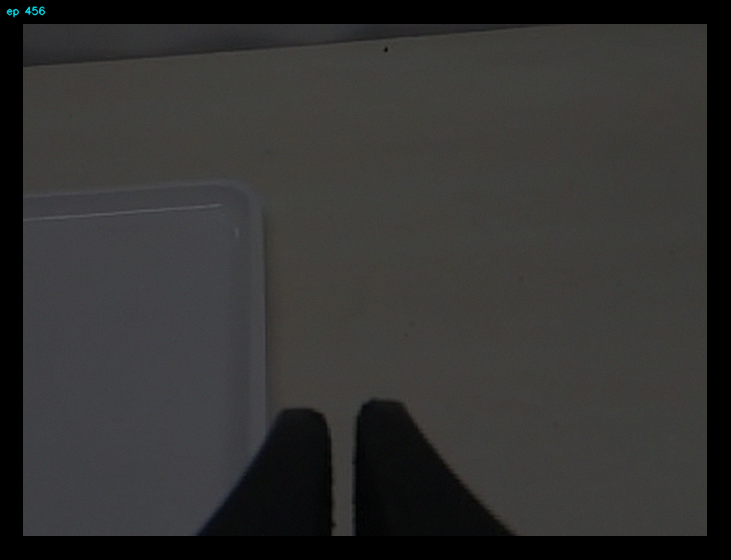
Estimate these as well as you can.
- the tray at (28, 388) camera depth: 40.4 cm
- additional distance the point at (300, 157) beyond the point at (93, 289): 11.2 cm
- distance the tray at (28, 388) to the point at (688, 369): 28.9 cm
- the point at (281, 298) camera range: 45.7 cm
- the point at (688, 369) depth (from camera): 41.3 cm
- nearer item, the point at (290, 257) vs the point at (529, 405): the point at (529, 405)
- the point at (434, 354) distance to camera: 42.1 cm
